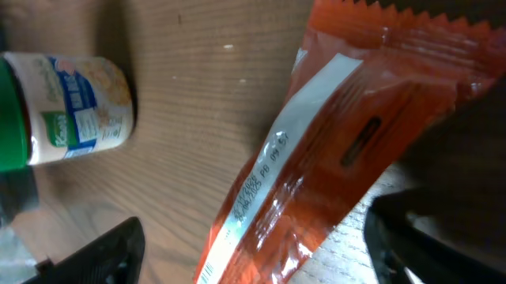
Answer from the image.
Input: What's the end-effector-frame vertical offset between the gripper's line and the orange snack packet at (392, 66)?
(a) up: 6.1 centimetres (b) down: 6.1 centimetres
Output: (a)
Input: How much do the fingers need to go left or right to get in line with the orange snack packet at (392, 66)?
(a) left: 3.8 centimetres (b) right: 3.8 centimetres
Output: (b)
